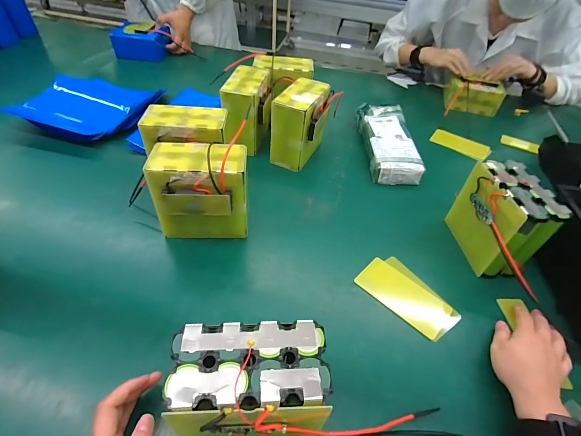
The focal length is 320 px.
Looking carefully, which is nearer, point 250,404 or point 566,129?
point 250,404

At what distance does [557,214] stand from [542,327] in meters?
0.15

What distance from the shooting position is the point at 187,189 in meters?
0.47

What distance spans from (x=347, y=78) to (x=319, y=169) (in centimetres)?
54.3

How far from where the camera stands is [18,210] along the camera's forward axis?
1.920ft

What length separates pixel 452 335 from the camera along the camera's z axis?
0.45 m

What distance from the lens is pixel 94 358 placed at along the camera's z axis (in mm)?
411

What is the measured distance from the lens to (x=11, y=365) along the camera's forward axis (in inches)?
15.57

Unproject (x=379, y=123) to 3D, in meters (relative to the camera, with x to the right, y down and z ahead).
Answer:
(0.216, -0.231, 0.779)

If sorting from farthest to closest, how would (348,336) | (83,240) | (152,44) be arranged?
(152,44)
(83,240)
(348,336)

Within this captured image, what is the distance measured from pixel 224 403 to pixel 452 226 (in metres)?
0.50

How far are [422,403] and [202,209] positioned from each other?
1.295ft

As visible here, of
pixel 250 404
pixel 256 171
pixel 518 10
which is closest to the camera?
pixel 250 404

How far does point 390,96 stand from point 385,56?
20.8cm

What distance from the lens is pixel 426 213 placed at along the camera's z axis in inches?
24.69

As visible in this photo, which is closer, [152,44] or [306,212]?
[306,212]

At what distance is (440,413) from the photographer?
1.250ft

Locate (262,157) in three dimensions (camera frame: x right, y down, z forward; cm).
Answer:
(-6.3, -14.0, 73.5)

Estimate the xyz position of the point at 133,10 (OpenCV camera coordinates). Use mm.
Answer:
(-603, -796, 1229)

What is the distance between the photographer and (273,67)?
0.73m

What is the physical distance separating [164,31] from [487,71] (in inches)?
39.84

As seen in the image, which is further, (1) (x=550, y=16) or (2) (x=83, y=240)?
(1) (x=550, y=16)

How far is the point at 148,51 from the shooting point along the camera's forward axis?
1.06 m
